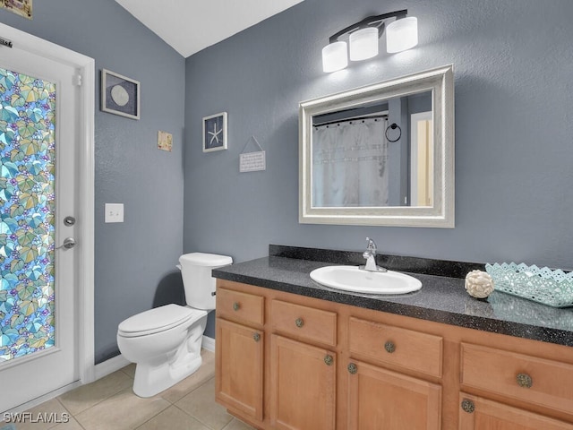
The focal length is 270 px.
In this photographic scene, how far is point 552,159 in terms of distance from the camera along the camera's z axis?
1.12 metres

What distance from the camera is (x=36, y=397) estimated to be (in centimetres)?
161

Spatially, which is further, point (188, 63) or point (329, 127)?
point (188, 63)

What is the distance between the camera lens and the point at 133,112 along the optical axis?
6.70ft

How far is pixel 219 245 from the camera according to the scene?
2.17 metres

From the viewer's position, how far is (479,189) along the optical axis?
1253mm

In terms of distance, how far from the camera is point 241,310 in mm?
1354

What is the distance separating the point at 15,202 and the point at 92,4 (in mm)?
1358

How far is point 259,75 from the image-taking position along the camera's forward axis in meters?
1.96

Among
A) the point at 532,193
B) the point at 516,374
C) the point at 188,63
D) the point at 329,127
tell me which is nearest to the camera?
the point at 516,374

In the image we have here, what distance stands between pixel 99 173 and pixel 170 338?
1.20 metres

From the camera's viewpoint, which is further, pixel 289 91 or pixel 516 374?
pixel 289 91

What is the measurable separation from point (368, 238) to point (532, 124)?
837 mm

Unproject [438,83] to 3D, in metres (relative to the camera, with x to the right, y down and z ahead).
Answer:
(0.73, -0.63, 1.32)

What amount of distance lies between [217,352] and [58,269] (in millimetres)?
1152

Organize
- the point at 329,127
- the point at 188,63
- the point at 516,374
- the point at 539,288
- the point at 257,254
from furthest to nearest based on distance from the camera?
the point at 188,63 → the point at 257,254 → the point at 329,127 → the point at 539,288 → the point at 516,374

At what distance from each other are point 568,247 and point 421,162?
2.17 feet

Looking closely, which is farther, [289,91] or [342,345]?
[289,91]

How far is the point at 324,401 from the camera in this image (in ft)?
3.68

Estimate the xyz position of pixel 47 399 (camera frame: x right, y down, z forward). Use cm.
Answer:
(-144, 111, 165)

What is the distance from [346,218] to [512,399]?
3.28 ft

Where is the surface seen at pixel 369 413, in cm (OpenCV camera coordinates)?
(31, 74, 102)

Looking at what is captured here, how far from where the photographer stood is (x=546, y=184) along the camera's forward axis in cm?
113
